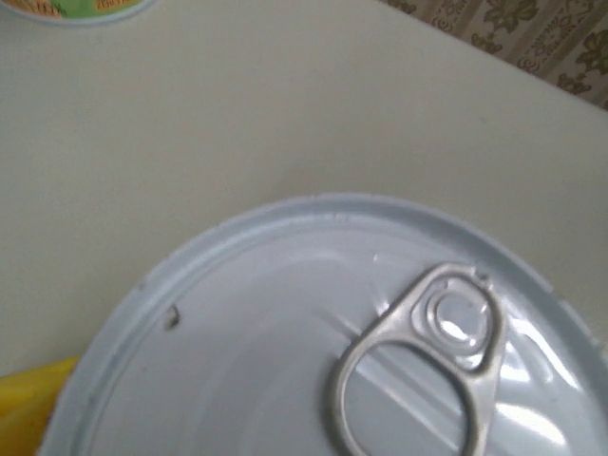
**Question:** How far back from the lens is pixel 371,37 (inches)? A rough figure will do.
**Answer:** 6 inches

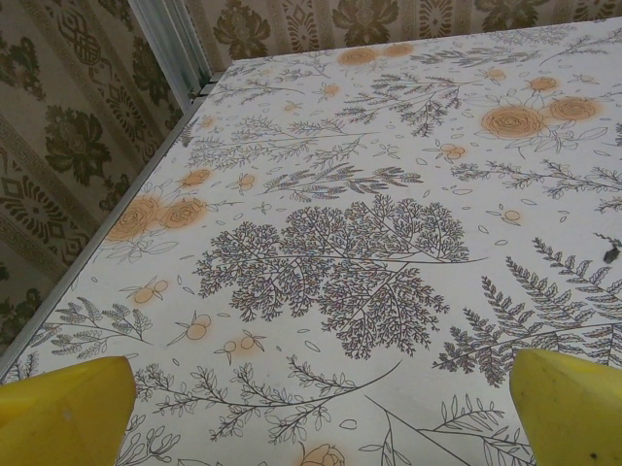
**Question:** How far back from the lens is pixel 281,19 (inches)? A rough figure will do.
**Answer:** 16 inches

